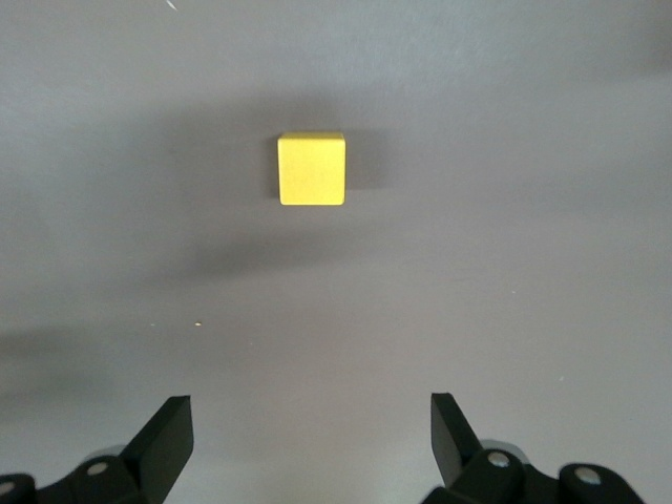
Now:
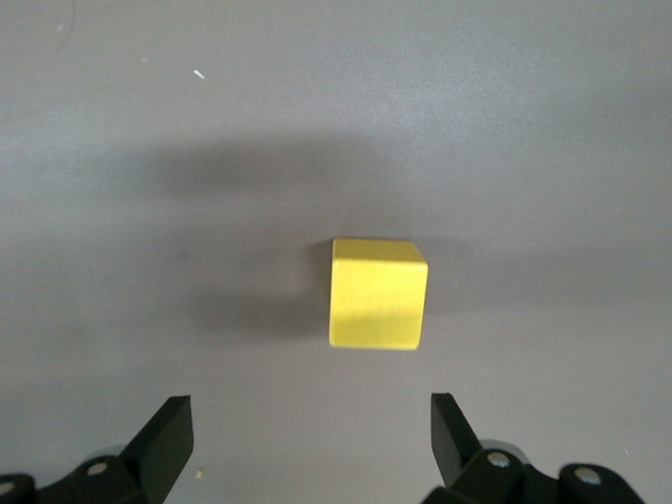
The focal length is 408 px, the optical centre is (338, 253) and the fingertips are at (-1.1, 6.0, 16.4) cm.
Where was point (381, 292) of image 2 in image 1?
[313, 162]
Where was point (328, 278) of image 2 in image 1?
[276, 156]
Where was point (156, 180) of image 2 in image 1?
[146, 89]
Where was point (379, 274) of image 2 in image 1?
[311, 149]
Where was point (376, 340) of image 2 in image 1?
[313, 198]
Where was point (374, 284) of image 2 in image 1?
[308, 156]
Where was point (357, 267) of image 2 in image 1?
[295, 144]
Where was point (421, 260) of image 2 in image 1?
[341, 138]
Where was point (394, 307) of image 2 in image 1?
[323, 172]
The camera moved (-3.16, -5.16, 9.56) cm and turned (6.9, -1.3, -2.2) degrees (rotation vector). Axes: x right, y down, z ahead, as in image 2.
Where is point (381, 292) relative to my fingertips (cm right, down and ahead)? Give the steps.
Match in image 1: (313, 162)
Lens distortion: small
With the camera's turn undone = (313, 162) rotated by (-6.9, 1.3, 2.2) degrees = (325, 212)
Parallax in y = 212 − 292 = -80 px
Pixels from centre = 212 − 253 = -41 px
Depth = (focal length × move down − pixels from centre × move ahead) / parallax = (408 × (-5.16) − (-41) × 9.56) / (-80) = (-2105.28 − (-391.96)) / (-80) = -1713.32 / (-80) = 21.4 cm
Right of the camera = (x − centre x) × depth / focal length = (381 − 338) × 21.4 / 408 = 2.3 cm
Down from the camera = (y − centre y) × depth / focal length = (292 − 253) × 21.4 / 408 = 2.0 cm
Offset = (right, down, depth) − fingertips = (2.3, 2.0, 21.4) − (-1.1, 6.0, 16.4) = (3.4, -4.0, 5.0) cm
If I closed now, would that point be between the fingertips? no
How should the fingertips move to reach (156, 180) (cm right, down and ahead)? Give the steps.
Match in image 1: (146, 89)
Lens distortion: small
With the camera's turn undone = (146, 89) rotated by (-6.9, 1.3, 2.2) degrees = (170, 138)
Parallax in y = 138 − 180 = -42 px
Pixels from centre = 138 − 253 = -115 px
Depth = (focal length × move down − pixels from centre × move ahead) / parallax = (408 × (-5.16) − (-115) × 9.56) / (-42) = (-2105.28 − (-1099.4)) / (-42) = -1005.88 / (-42) = 23.9 cm
Right of the camera = (x − centre x) × depth / focal length = (156 − 338) × 23.9 / 408 = -10.7 cm
Down from the camera = (y − centre y) × depth / focal length = (180 − 253) × 23.9 / 408 = -4.3 cm
Offset = (right, down, depth) − fingertips = (-10.7, -4.3, 23.9) − (-1.1, 6.0, 16.4) = (-9.6, -10.3, 7.5) cm
If I closed now, would that point be between the fingertips? no
